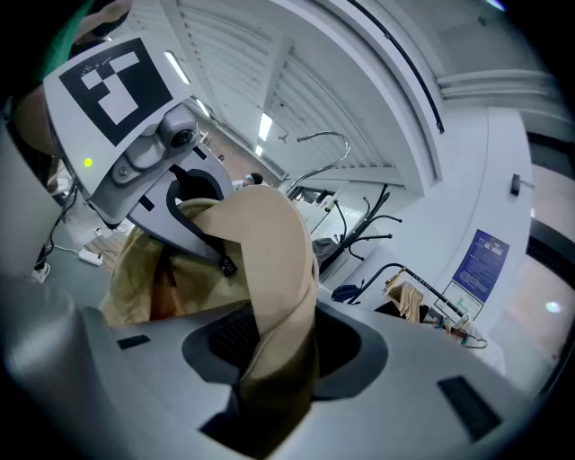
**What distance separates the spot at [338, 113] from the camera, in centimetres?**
around 129.4 cm

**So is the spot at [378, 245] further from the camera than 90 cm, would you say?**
yes

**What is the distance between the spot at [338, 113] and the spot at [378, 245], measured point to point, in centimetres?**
around 159.4 cm

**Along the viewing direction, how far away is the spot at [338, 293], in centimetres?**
around 87.1 cm

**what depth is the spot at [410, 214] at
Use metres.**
around 1.054 m

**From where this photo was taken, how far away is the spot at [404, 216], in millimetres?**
around 1089 mm

